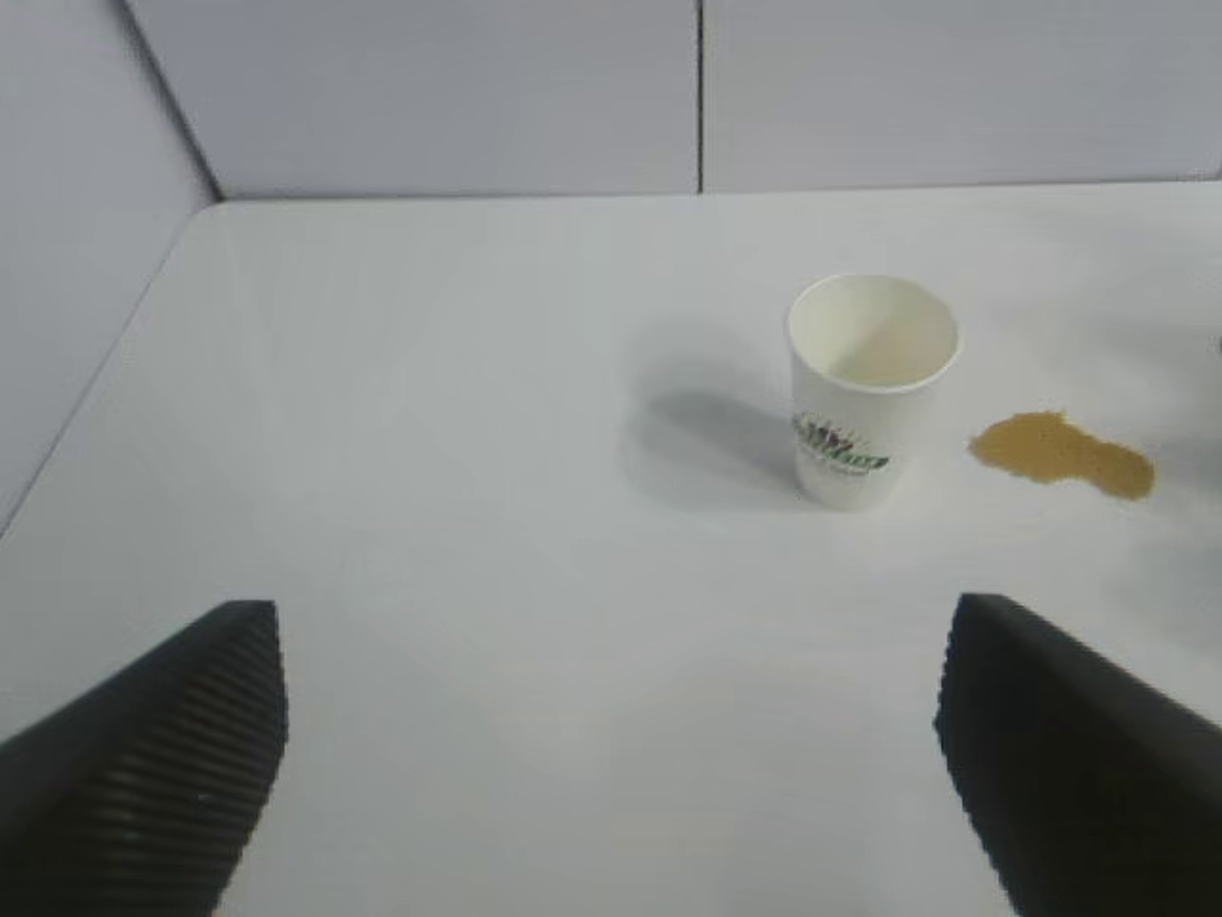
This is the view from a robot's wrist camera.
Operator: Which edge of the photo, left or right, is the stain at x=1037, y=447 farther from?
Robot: left
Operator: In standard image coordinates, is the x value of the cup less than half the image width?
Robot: no
